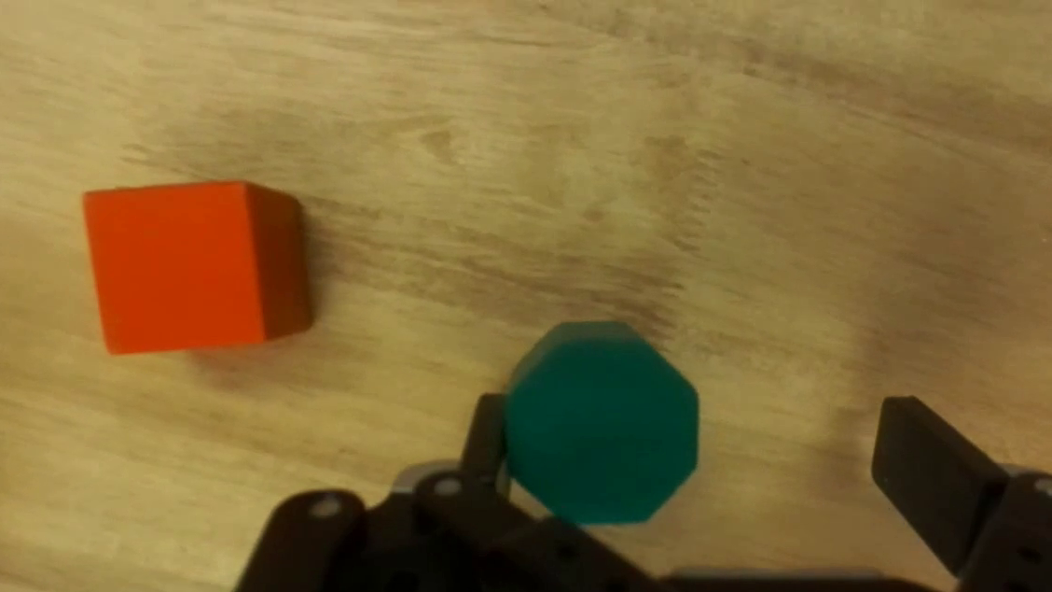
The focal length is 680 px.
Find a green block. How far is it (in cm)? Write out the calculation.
Location: (601, 409)
Opposite edges: (532, 494), (662, 357)
Size in pixels = √((662 - 532)² + (494 - 357)²) = 189 px
Actual size ≈ 3.8 cm
Distance = focal length × actual size / size in pixels = 680 × 3.8 / 189 = 13.7 cm
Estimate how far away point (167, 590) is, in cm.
17.1
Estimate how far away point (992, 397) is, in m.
0.174
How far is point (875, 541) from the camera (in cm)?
17.7
